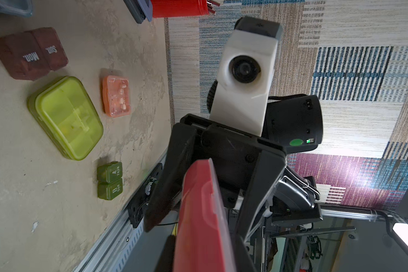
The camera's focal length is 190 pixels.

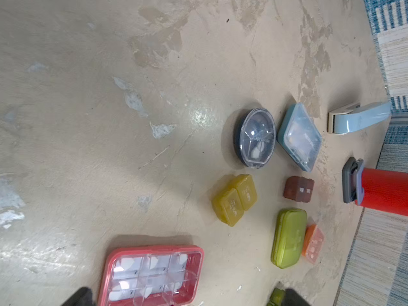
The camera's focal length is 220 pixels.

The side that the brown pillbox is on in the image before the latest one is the left.
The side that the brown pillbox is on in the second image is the right.
